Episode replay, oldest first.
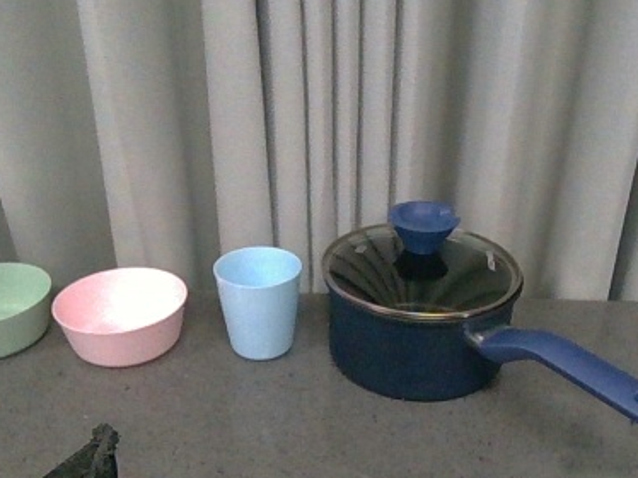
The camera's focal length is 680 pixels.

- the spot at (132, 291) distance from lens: 0.655 m
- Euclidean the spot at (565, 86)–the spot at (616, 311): 0.229 m
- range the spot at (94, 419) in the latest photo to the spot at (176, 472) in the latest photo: 0.094 m
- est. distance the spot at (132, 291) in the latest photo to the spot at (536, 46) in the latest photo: 0.429 m
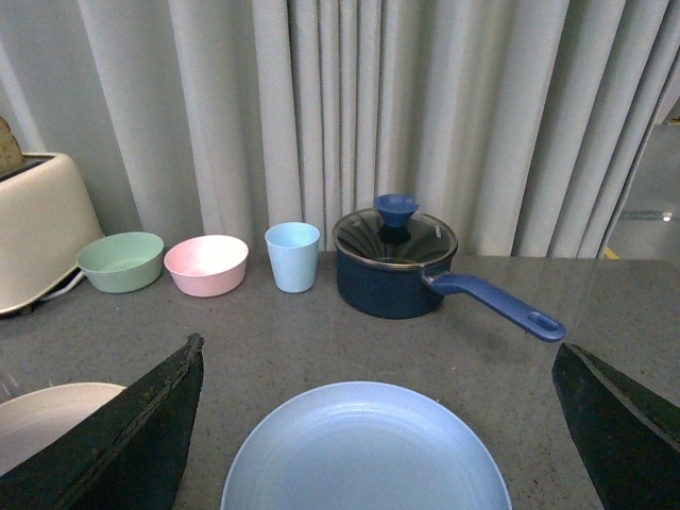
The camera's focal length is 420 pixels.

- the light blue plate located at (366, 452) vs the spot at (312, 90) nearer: The light blue plate located at (366, 452)
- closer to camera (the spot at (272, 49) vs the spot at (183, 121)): The spot at (272, 49)
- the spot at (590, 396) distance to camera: 0.087 m
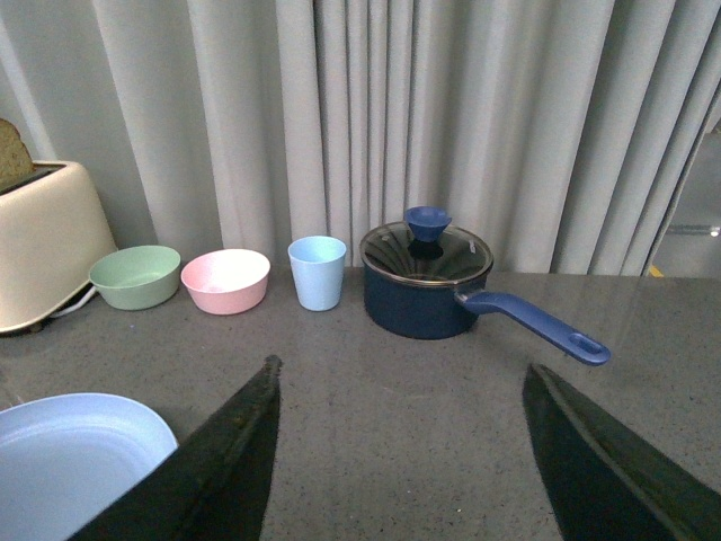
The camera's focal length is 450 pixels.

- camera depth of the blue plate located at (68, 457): 0.383 m
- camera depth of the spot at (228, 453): 0.072 m
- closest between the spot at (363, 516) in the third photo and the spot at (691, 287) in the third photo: The spot at (363, 516) in the third photo
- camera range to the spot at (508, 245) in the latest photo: 0.716 m
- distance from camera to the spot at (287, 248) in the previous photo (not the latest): 0.551 m
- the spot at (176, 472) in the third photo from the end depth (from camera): 0.468 m
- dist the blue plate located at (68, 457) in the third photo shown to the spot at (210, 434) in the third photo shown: 0.406 m
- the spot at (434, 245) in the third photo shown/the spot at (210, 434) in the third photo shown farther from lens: The spot at (434, 245) in the third photo shown
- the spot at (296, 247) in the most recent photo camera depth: 0.599 m
